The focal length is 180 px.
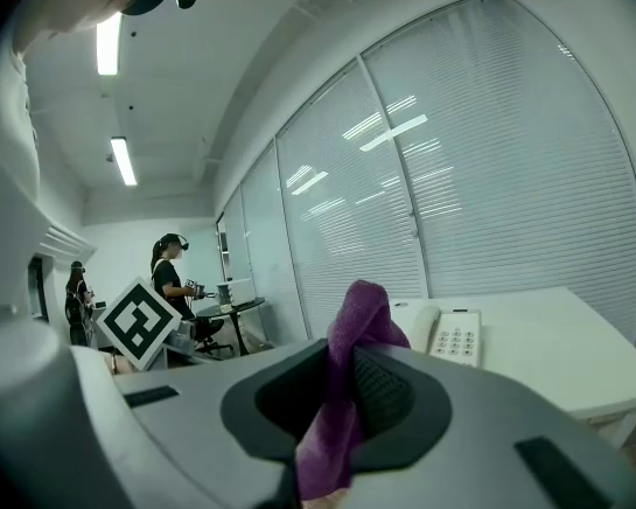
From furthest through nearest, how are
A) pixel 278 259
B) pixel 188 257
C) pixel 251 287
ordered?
pixel 188 257
pixel 251 287
pixel 278 259

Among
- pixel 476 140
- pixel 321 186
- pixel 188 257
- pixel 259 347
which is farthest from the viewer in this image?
pixel 188 257

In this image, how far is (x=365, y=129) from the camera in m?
0.874

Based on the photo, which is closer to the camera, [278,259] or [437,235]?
[437,235]

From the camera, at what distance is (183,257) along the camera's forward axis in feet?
11.228

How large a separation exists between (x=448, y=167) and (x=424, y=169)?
0.115 meters

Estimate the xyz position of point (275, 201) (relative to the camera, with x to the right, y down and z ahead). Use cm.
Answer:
(-41.7, -51.8, 168.0)

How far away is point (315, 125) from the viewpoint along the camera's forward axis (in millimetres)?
1182

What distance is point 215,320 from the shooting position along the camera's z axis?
2323 millimetres

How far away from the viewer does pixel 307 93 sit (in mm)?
1166

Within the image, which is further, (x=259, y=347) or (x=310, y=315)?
(x=259, y=347)

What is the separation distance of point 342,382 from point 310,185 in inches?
52.81

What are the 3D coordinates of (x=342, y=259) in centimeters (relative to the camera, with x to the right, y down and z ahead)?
(15.9, 3.5, 113.9)

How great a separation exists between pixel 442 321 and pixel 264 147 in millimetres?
2149

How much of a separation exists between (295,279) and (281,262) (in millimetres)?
261

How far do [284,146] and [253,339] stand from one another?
271.3 cm

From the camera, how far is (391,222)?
33.41 inches

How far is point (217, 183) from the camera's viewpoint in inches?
138.10

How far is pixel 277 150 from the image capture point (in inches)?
63.15

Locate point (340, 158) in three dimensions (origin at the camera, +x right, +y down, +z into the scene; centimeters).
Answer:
(13.5, -62.7, 104.9)

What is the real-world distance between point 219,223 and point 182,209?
940 millimetres

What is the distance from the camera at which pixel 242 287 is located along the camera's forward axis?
185.9cm

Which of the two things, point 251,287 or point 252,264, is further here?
point 252,264
